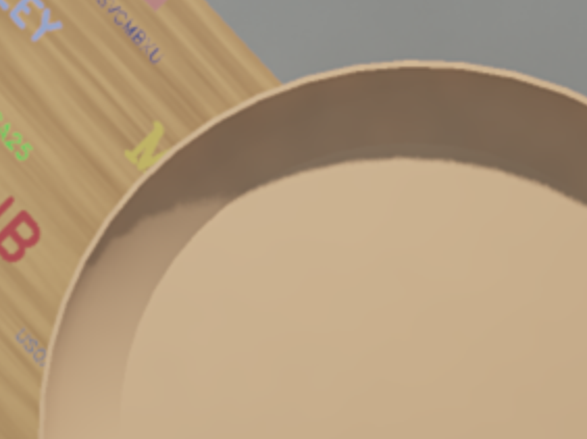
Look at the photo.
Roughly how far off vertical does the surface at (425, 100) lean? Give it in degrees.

around 59°

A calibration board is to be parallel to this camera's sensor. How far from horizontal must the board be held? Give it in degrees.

around 8°

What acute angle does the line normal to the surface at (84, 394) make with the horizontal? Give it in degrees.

around 60°

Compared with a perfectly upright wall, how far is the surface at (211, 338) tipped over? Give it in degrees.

around 90°

